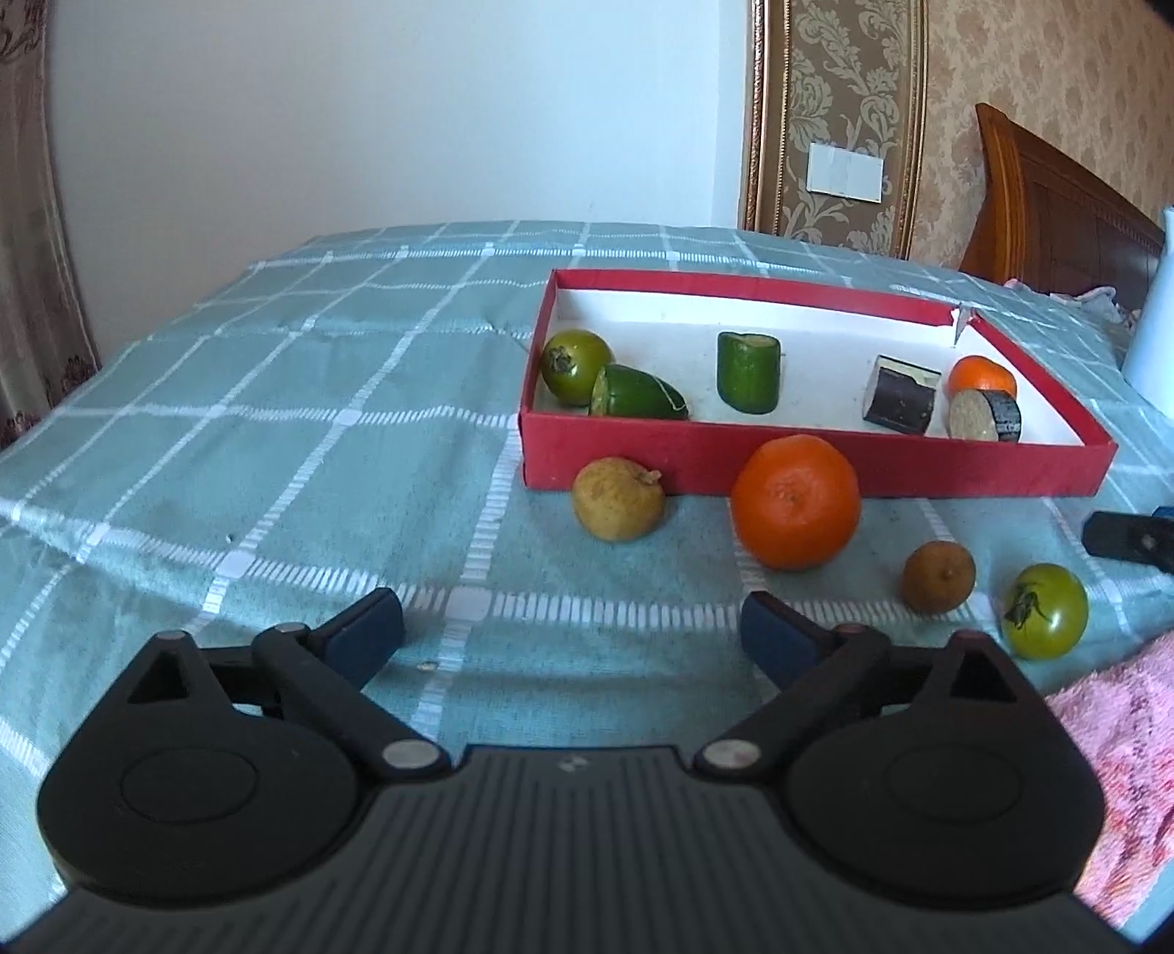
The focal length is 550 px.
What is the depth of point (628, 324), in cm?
33.9
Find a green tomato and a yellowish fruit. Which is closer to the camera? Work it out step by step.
Green tomato: at (574, 365), depth ≈ 23.3 cm
Yellowish fruit: at (618, 499), depth ≈ 17.1 cm
Comparison: 17.1 < 23.3
Closer: yellowish fruit
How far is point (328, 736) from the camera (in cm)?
6.7
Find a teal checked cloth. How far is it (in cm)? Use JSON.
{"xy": [294, 455], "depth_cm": 22.5}
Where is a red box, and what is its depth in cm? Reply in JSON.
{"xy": [685, 453], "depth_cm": 18.7}
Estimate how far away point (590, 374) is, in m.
0.234
